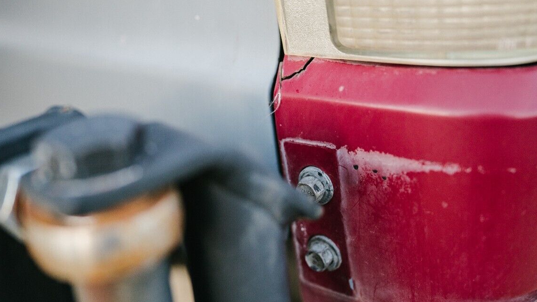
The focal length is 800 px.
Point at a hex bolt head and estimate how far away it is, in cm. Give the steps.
Position in the image: (87, 147)
Opposite edges: (35, 160), (140, 134)
Apparent span = √((140 - 35)² + (160 - 134)²) = 108 px
Physical span ≈ 3.9 cm
Distance = focal length × physical span / apparent span = 800 × 3.9 / 108 = 28.9 cm
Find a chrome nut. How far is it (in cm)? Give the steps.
Position in the image: (9, 192)
Opposite edges: (1, 226), (16, 158)
Apparent span = √((16 - 1)² + (226 - 158)²) = 70 px
Physical span ≈ 2.8 cm
Distance = focal length × physical span / apparent span = 800 × 2.8 / 70 = 32.0 cm
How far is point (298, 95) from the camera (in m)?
0.387
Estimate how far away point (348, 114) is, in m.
0.371
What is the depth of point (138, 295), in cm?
31.1
